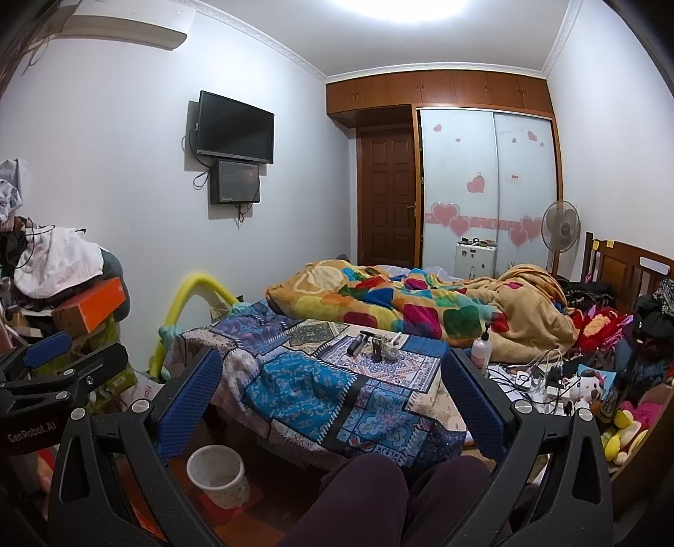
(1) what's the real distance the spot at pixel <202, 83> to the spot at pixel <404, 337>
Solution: 186.2cm
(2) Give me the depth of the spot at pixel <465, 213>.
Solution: 223.0cm
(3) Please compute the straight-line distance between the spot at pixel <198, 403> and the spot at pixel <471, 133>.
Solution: 281.9cm
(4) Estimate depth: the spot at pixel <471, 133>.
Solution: 199.0cm
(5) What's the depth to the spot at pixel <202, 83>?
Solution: 118.2cm
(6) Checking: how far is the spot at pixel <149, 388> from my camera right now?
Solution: 90.6cm
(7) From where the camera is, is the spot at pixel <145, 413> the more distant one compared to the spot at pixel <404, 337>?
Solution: No
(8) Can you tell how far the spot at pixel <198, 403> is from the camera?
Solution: 9.0cm
